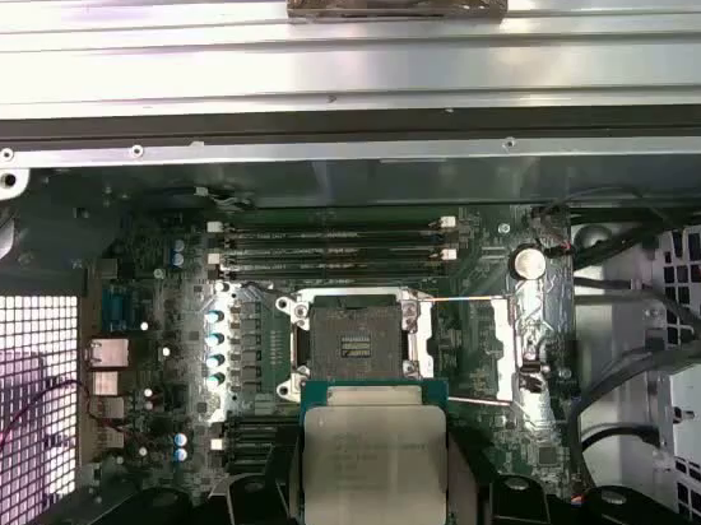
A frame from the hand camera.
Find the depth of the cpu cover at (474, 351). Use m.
0.328 meters
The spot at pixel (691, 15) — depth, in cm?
36.5 centimeters
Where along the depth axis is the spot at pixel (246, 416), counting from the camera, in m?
0.326 meters
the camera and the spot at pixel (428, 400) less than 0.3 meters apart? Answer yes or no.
yes
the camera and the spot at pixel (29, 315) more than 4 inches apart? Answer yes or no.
yes
